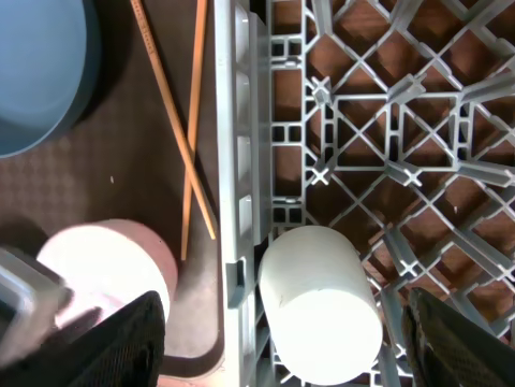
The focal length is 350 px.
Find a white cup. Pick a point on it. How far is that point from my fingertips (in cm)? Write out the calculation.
Where the fingertips would meet: pixel (277, 319), depth ~ 9.5 cm
White cup: pixel (318, 299), depth ~ 18.0 cm
Ahead = object depth - fingertip depth = 18.0 - 9.5 = 8.5 cm
Right of the fingertips ~ 2.1 cm
Down from the fingertips ~ 2.1 cm
Distance = sqrt(ahead**2 + right**2 + down**2) = sqrt(8.5**2 + 2.1**2 + 2.1**2) = 9.0 cm
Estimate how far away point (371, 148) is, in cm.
27.2
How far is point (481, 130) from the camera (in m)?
0.260
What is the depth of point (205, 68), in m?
0.295
